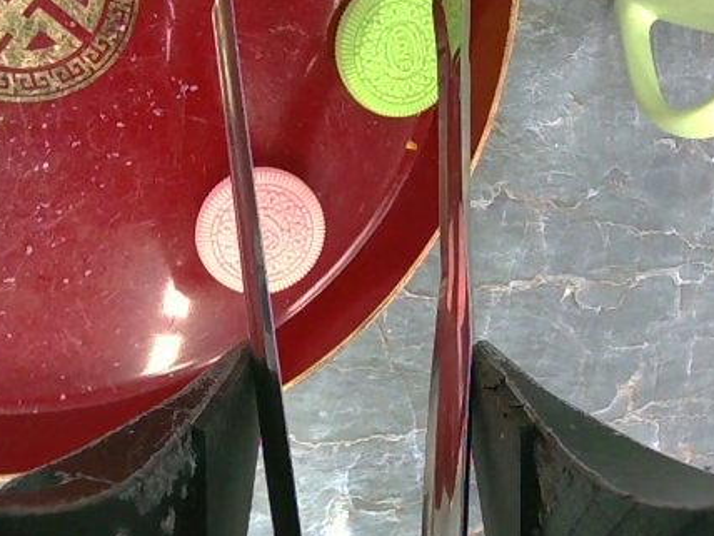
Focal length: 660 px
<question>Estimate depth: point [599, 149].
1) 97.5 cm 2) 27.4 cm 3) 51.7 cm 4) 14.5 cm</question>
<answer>2) 27.4 cm</answer>
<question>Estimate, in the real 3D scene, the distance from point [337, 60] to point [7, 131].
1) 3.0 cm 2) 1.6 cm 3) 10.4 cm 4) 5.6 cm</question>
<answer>3) 10.4 cm</answer>
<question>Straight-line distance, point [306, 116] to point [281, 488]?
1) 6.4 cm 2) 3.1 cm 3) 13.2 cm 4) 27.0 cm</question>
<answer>3) 13.2 cm</answer>
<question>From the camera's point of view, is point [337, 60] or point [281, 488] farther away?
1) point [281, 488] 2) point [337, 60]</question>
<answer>2) point [337, 60]</answer>
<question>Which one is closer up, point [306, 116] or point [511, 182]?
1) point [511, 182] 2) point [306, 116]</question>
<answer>2) point [306, 116]</answer>
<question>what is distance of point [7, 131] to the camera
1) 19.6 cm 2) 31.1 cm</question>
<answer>1) 19.6 cm</answer>
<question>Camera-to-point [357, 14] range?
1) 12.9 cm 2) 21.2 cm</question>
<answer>2) 21.2 cm</answer>
